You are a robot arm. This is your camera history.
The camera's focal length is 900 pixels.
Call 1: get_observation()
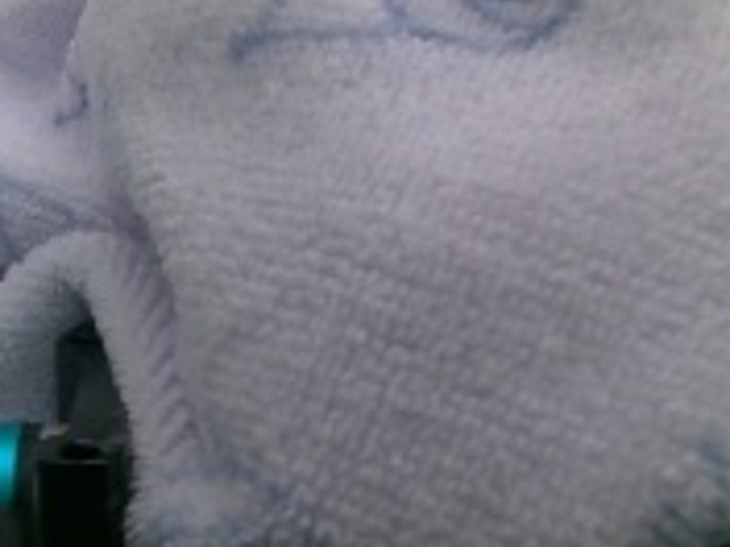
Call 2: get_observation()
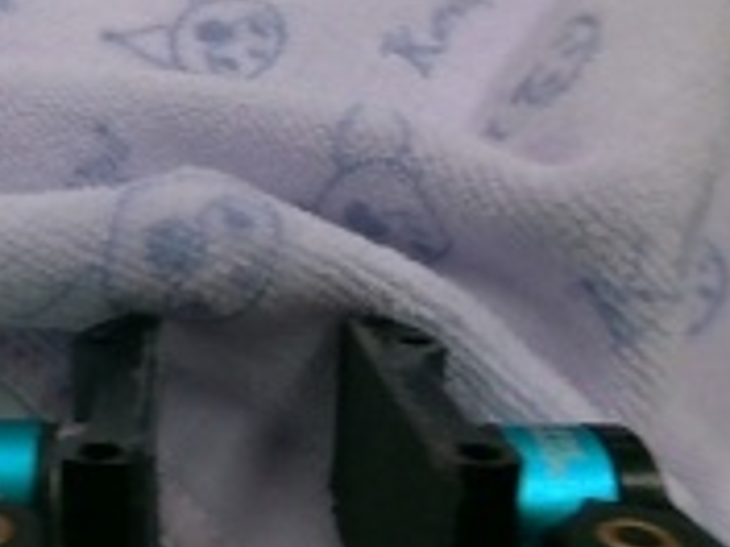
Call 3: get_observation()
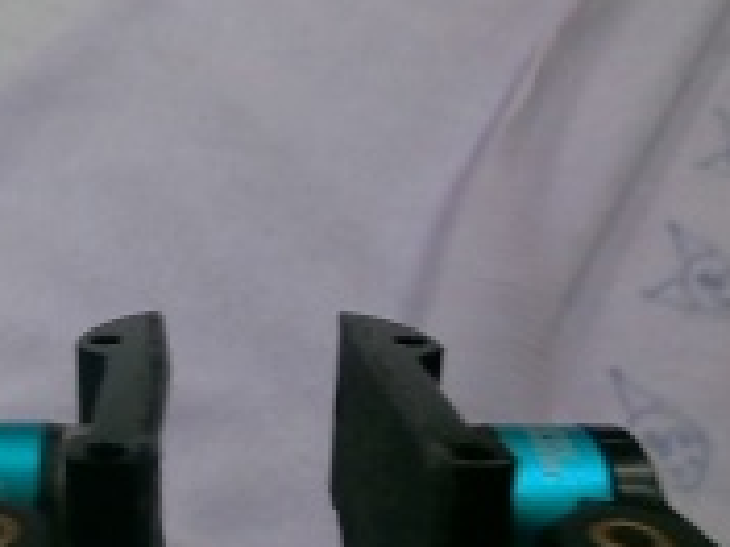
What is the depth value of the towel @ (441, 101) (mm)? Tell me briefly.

The towel @ (441, 101) sits about 269 millimetres away.

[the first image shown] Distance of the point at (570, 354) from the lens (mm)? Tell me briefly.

It's about 73 millimetres away.

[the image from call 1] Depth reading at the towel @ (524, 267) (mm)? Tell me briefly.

I'd estimate 74 millimetres.

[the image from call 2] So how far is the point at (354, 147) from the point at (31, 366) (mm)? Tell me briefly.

That's roughly 53 millimetres.

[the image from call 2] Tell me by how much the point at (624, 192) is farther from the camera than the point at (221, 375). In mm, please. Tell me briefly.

Looks like 27 millimetres.

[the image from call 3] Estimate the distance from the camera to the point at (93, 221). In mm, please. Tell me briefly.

Estimated at 215 millimetres.

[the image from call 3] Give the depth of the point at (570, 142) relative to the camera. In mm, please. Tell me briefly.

I'd estimate 259 millimetres.

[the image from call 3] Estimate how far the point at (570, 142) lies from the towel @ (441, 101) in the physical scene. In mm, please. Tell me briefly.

roughly 37 millimetres

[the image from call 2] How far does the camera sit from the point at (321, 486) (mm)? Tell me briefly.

It's roughly 97 millimetres from the lens.

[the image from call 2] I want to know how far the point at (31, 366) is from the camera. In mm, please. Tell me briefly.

Roughly 93 millimetres from the viewpoint.

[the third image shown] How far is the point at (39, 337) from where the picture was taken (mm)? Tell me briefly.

190 millimetres or so.

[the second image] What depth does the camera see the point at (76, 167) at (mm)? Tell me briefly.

I'd estimate 116 millimetres.

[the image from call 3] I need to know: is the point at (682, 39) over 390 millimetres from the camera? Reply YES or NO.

NO.

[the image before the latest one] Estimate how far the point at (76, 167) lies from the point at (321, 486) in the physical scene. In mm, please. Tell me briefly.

That's roughly 54 millimetres.

